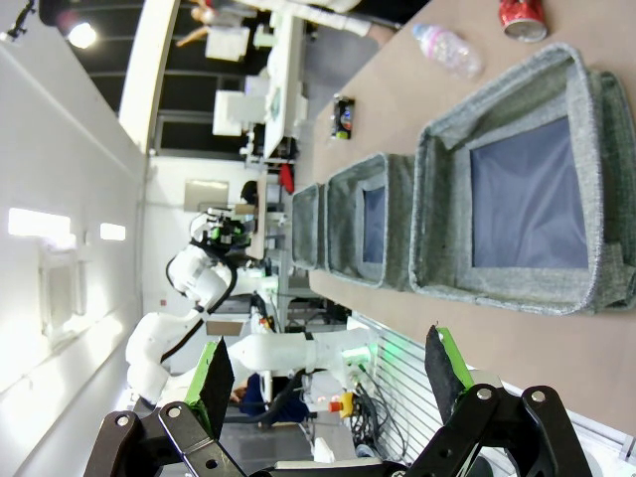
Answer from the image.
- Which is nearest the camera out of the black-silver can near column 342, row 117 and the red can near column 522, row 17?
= red can
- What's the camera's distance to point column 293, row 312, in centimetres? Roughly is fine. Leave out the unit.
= 258
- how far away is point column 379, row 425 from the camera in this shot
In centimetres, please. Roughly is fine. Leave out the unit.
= 95
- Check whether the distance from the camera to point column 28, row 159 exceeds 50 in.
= yes
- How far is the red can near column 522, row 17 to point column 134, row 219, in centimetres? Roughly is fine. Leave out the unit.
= 598
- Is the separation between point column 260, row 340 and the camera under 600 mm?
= no
